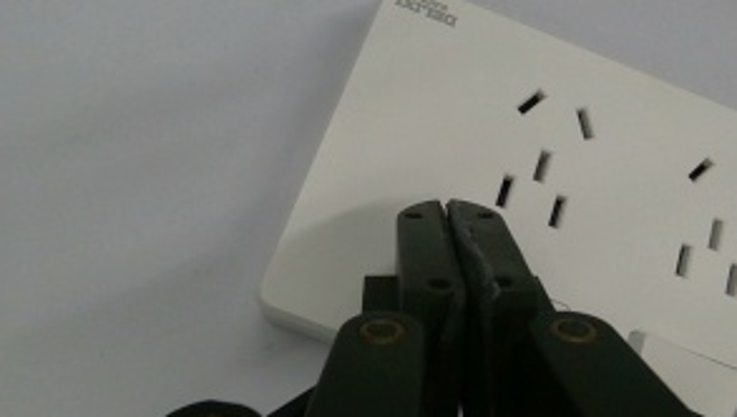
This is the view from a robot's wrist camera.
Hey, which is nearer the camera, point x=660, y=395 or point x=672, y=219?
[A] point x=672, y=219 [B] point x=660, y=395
[B] point x=660, y=395
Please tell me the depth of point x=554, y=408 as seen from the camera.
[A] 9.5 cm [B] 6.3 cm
[B] 6.3 cm
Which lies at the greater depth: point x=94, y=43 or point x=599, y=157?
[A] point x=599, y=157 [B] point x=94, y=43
[B] point x=94, y=43
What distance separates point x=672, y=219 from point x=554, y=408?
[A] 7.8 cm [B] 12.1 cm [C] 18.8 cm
[A] 7.8 cm
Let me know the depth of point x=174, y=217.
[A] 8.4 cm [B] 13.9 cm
[B] 13.9 cm
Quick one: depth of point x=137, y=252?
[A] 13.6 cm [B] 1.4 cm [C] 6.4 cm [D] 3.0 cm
[A] 13.6 cm
